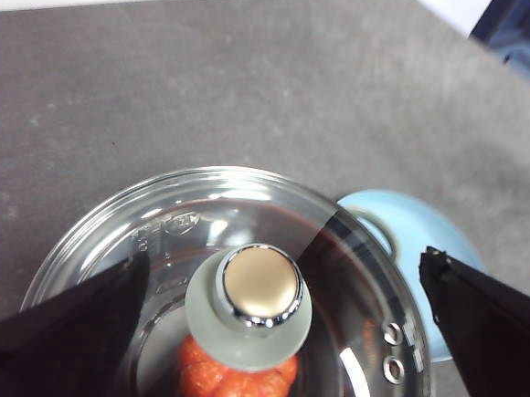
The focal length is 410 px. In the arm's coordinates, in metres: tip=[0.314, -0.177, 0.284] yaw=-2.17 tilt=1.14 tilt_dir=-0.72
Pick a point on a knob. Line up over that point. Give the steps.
Knob: at (259, 282)
Where the gripper would land: (236, 374)
Error right in the image ≈ 0.005 m
Error up in the image ≈ 0.036 m
Image right, in the arm's axes = (cos(yaw), sin(yaw)) = (cos(-2.17), sin(-2.17)) = (-0.564, -0.826)
Image up, in the arm's axes = (-sin(yaw), cos(yaw)) = (0.826, -0.564)
Move = error right × image right + error up × image up = 0.005 × (-0.564, -0.826) + 0.036 × (0.826, -0.564) = (0.027, -0.024) m
New position = tip + move = (0.314, -0.177) + (0.027, -0.024) = (0.341, -0.201) m
Distance to move = √(0.027² + (-0.024)²) = 0.036 m
Already lined up (within 0.02 m)? 0.036 ≥ 0.02, so no
